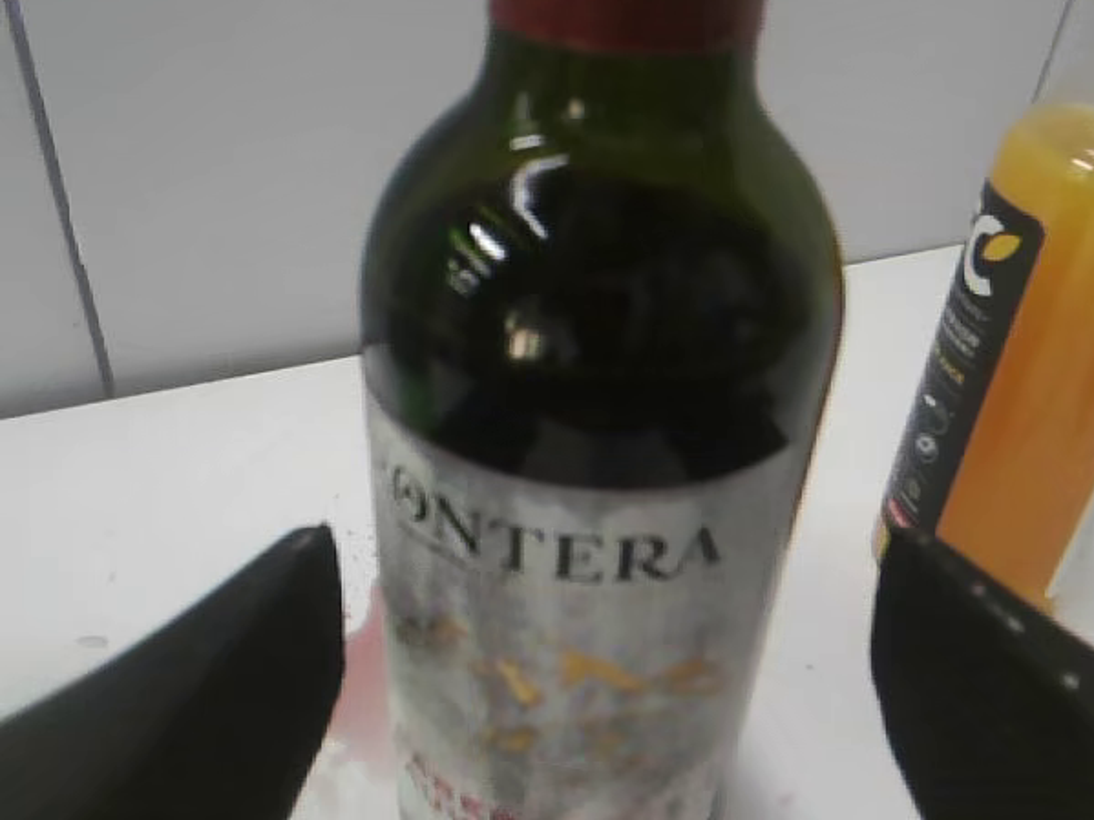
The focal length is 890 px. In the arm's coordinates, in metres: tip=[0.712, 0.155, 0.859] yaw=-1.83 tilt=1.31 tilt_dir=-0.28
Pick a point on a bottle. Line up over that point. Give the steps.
Bottle: pixel (1041, 395)
Going straight down, the gripper lands: below the image
Error right in the image ≈ 0.104 m
Error up in the image ≈ 0.088 m
Image right, in the arm's axes = (cos(yaw), sin(yaw)) = (cos(-1.83), sin(-1.83)) = (-0.256, -0.967)
Image up, in the arm's axes = (-sin(yaw), cos(yaw)) = (0.967, -0.256)
Move = error right × image right + error up × image up = 0.104 × (-0.256, -0.967) + 0.088 × (0.967, -0.256) = (0.058, -0.123) m
Target = tip + move = (0.712, 0.155) + (0.058, -0.123) = (0.770, 0.032) m
Distance to move = √(0.058² + (-0.123)²) = 0.136 m
Lined up before the move (within 0.02 m)? 0.136 ≥ 0.02, so no
